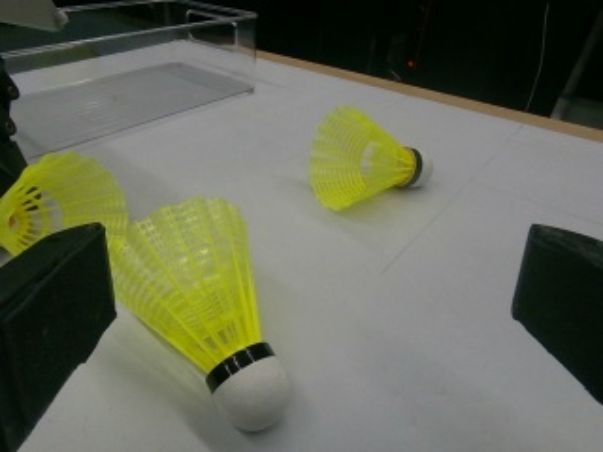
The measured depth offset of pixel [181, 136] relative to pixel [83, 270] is 268 mm.
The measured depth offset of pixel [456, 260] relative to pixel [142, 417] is 85 mm.
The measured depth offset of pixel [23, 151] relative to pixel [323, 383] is 123 mm.
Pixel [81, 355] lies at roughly 72 mm from the camera.
